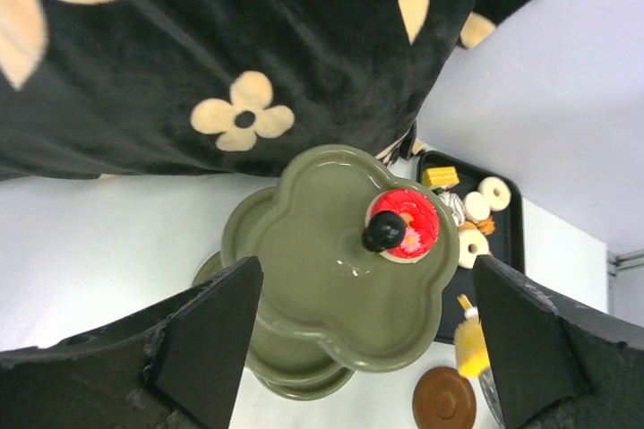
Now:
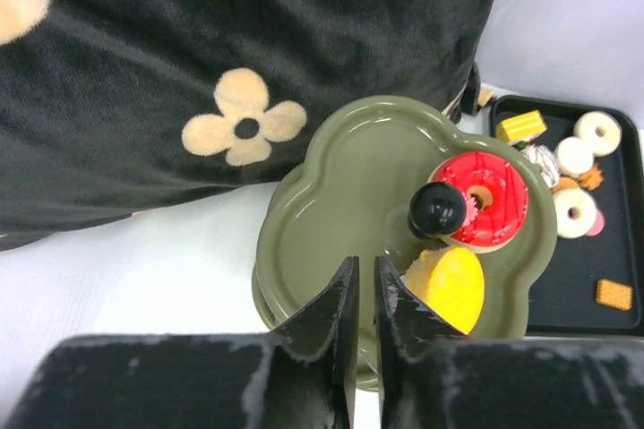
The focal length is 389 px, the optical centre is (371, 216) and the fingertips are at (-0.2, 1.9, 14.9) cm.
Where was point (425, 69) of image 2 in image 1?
[385, 109]
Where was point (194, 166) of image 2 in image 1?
[191, 140]
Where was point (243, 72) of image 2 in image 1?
[259, 75]
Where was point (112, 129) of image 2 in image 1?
[141, 91]
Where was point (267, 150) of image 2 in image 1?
[252, 142]
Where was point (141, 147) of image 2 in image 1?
[157, 111]
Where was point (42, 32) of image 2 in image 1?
[121, 4]
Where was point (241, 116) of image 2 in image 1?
[244, 108]
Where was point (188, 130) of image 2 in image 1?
[200, 108]
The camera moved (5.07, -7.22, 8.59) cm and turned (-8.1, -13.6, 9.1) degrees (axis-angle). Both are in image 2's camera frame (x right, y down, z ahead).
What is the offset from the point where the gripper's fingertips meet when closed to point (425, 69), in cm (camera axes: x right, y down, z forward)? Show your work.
Match in image 1: (385, 109)
Lens distortion: small
With the camera's turn undone = (385, 109) rotated by (8.1, 13.6, -9.1) degrees = (459, 34)
Shift in y = 34 - 69 = -35 px
Pixels from centre = 34 - 216 = -182 px
Depth = (focal length · move down - pixels from centre · move ahead) / shift = (389 · (-7.22) - (-182) · 8.59) / (-35) = (-2808.58 - (-1563.38)) / (-35) = -1245.2 / (-35) = 35.6 cm
Right of the camera = (x - centre x) · depth / focal length = (425 - 371) · 35.6 / 389 = 4.9 cm
Down from the camera = (y - centre y) · depth / focal length = (69 - 216) · 35.6 / 389 = -13.5 cm
From the fingertips = (right, down, depth) - fingertips = (4.9, -13.5, 35.6) - (-0.2, 1.9, 14.9) = (5.1, -15.4, 20.7) cm
Would closing now pinch that exact spot? no
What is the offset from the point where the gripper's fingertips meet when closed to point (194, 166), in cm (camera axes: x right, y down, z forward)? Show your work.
Match in image 1: (191, 140)
Lens distortion: small
With the camera's turn undone = (191, 140) rotated by (8.1, 13.6, -9.1) degrees = (276, 111)
Shift in x = 276 - 194 = 82 px
Pixels from centre = 276 - 371 = -95 px
Depth = (focal length · move right - pixels from centre · move ahead) / shift = (389 · 5.07 - (-95) · 8.59) / 82 = (1972.23 - (-816.05)) / 82 = 2788.28 / 82 = 34.0 cm
Right of the camera = (x - centre x) · depth / focal length = (194 - 371) · 34.0 / 389 = -15.5 cm
Down from the camera = (y - centre y) · depth / focal length = (166 - 216) · 34.0 / 389 = -4.4 cm
From the fingertips = (right, down, depth) - fingertips = (-15.5, -4.4, 34.0) - (-0.2, 1.9, 14.9) = (-15.3, -6.3, 19.1) cm
Would closing now pinch that exact spot? no
